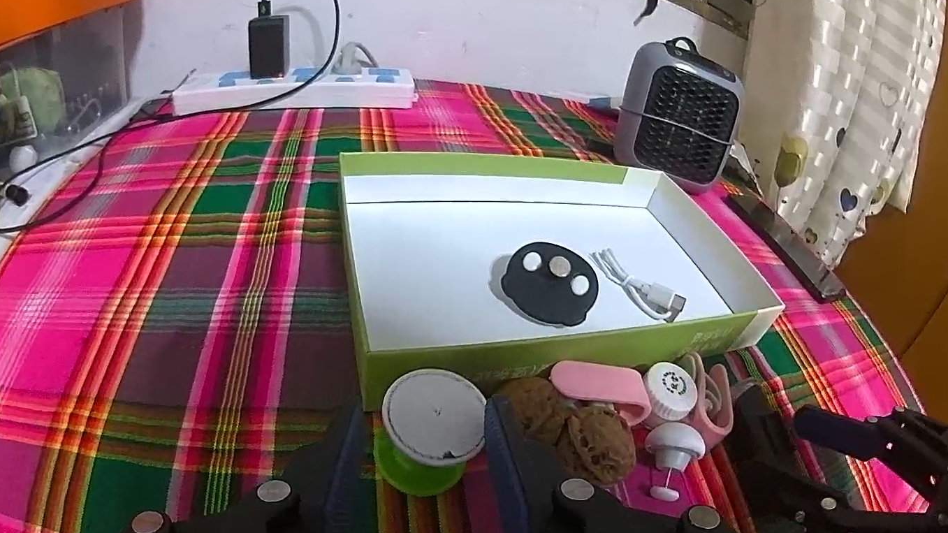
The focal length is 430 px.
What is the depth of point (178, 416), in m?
0.146
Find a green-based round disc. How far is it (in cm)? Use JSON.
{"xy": [434, 427], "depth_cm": 12.1}
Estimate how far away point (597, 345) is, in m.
0.158
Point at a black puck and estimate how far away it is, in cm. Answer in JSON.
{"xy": [548, 281], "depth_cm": 20.2}
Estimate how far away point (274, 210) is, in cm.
24.8
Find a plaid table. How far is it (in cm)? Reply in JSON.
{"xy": [177, 314], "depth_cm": 18.3}
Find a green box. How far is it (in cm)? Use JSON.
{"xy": [532, 360], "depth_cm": 15.4}
